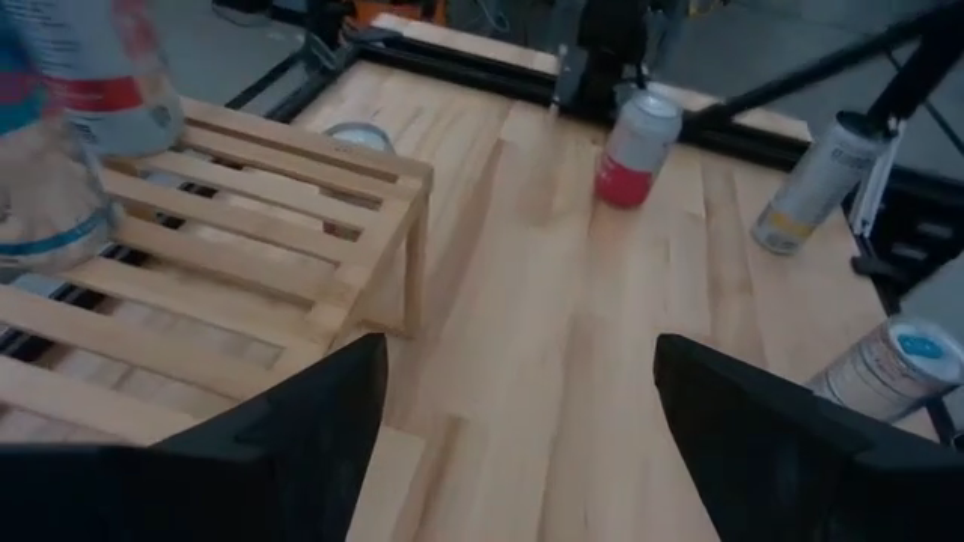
Query: How far apart sideways are the gripper tips and the white can at (898, 369), and in what direction? (in centimeters)
Result: 25.2 right
Query: The white can at (898, 369): how far in front of the fingers, along the direction the hand points? (in centimeters) Just the number.
Result: 17.3
Query: Compute the up-down displacement of the white can at (898, 369) from the gripper's pointing axis in the tool frame. (in centimeters)
Result: 10.6 down
